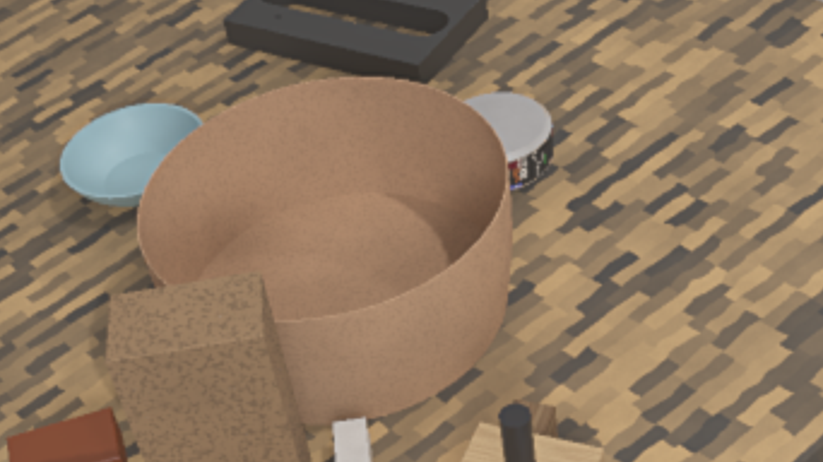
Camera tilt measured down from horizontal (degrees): 40°
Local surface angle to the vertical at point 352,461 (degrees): 90°
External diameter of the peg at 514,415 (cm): 1.8 cm
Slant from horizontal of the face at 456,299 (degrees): 88°
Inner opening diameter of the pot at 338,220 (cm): 24.6 cm
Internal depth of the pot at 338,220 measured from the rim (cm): 10.0 cm
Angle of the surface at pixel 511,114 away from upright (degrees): 90°
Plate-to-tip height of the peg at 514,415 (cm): 5.6 cm
